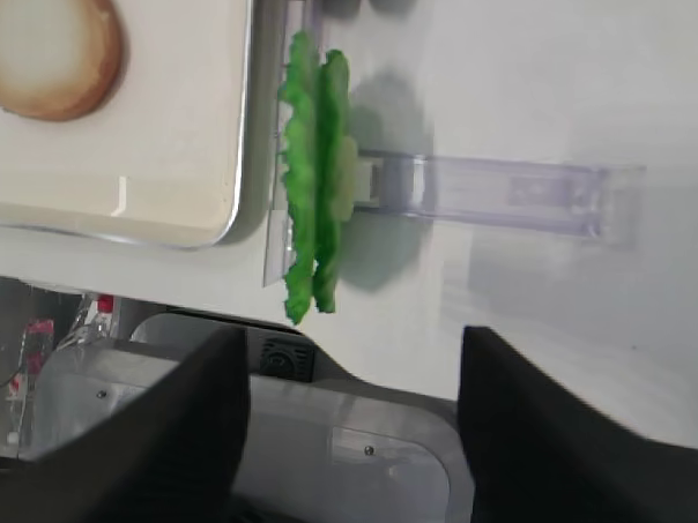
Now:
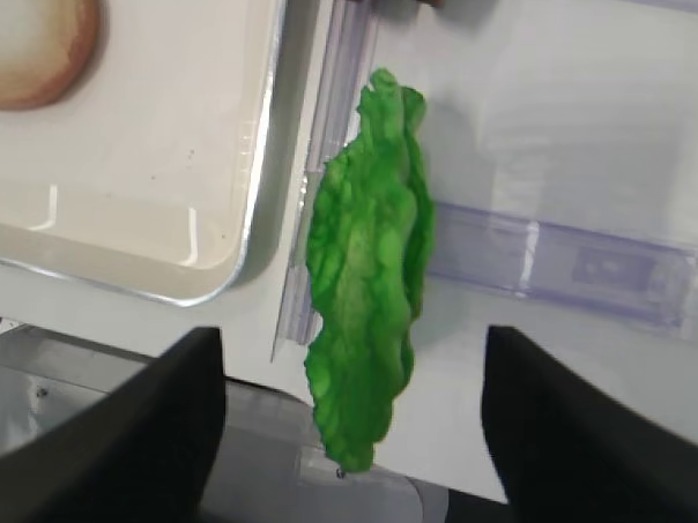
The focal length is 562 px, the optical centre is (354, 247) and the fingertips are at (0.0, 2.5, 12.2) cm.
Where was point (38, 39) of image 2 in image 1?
[76, 63]
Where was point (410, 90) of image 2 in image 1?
[341, 57]
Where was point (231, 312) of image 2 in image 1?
[232, 262]
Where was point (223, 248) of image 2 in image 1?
[224, 209]
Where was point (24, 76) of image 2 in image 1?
[67, 91]
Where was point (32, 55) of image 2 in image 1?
[73, 75]
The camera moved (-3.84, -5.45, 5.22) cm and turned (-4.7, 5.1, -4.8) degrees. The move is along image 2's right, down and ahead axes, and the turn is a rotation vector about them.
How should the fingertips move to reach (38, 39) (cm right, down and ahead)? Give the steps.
Same point in image 1: (76, 63)
Lens distortion: small
Without the rotation = (76, 63) rotated by (4.7, -5.1, 4.8) degrees = (20, -27)
Shift in y = -27 - 39 = -66 px
Pixels from centre = -27 - 247 = -274 px
Depth = (focal length * move down - pixels from centre * move ahead) / shift = (562 * (-5.45) - (-274) * 5.22) / (-66) = (-3062.9 - (-1430.28)) / (-66) = -1632.62 / (-66) = 24.7 cm
Right of the camera ~ -13.7 cm
Down from the camera ~ -9.0 cm
Offset = (right, down, depth) - fingertips = (-13.7, -9.0, 24.7) - (0.0, 2.5, 12.2) = (-13.7, -11.5, 12.5) cm
Would the fingertips close on that exact spot? no
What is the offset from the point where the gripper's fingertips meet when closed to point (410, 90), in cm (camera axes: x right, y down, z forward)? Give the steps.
Same point in image 1: (341, 57)
Lens distortion: small
Without the rotation = (341, 57) rotated by (4.7, -5.1, 4.8) degrees = (308, 0)
Shift in x = 308 - 410 = -102 px
Pixels from centre = 308 - 354 = -46 px
Depth = (focal length * move right - pixels from centre * move ahead) / shift = (562 * (-3.84) - (-46) * 5.22) / (-102) = (-2158.08 - (-240.12)) / (-102) = -1917.96 / (-102) = 18.8 cm
Right of the camera = (x - centre x) * depth / focal length = (410 - 354) * 18.8 / 562 = 1.9 cm
Down from the camera = (y - centre y) * depth / focal length = (90 - 247) * 18.8 / 562 = -5.3 cm
Offset = (right, down, depth) - fingertips = (1.9, -5.3, 18.8) - (0.0, 2.5, 12.2) = (1.9, -7.8, 6.6) cm
Would the fingertips close on that exact spot? no
